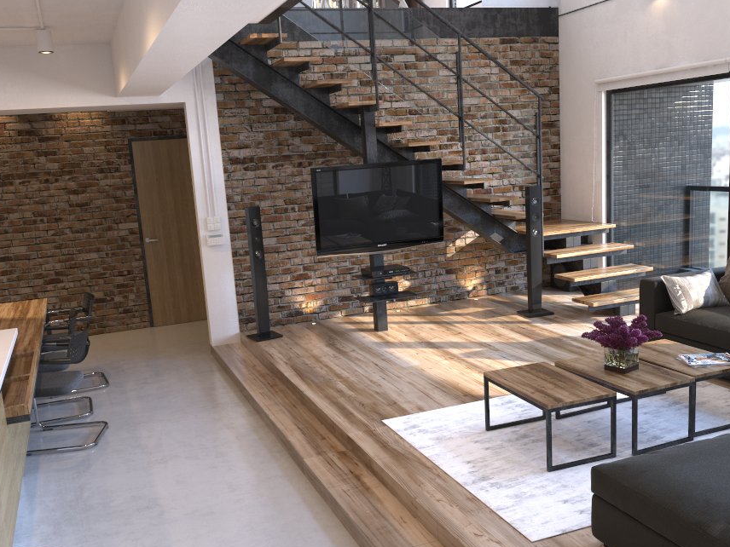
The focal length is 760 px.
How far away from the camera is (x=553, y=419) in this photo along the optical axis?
14.5ft

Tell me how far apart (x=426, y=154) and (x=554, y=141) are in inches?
60.3

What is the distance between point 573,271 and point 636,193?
3.09 ft

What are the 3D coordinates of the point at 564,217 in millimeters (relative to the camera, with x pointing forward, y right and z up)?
(8321, 2186, 608)

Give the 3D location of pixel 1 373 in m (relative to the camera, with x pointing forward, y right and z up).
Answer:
(3.58, -1.74, -0.48)

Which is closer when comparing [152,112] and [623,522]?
[623,522]

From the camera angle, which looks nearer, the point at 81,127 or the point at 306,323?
the point at 306,323

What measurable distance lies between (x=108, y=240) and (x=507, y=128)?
4486mm

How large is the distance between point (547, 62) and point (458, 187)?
191 cm

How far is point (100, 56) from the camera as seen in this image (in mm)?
6501

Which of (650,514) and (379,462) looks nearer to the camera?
(650,514)

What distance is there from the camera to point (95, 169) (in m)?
8.23

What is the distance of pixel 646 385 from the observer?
387 cm

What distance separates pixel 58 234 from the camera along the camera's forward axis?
8178 millimetres

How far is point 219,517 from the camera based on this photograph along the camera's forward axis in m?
3.91

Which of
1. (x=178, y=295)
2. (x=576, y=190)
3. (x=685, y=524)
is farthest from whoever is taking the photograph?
(x=178, y=295)

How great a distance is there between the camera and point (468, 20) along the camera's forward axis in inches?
302

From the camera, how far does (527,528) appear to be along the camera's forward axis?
10.5 ft

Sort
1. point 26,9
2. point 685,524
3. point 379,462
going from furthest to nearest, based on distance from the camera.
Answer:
1. point 26,9
2. point 379,462
3. point 685,524

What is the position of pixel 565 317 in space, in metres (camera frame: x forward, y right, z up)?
(6.96, 1.85, -0.41)

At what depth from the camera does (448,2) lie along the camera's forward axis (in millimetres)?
10268

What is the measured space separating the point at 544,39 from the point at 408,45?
2.23 metres

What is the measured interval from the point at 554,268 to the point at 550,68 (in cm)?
212
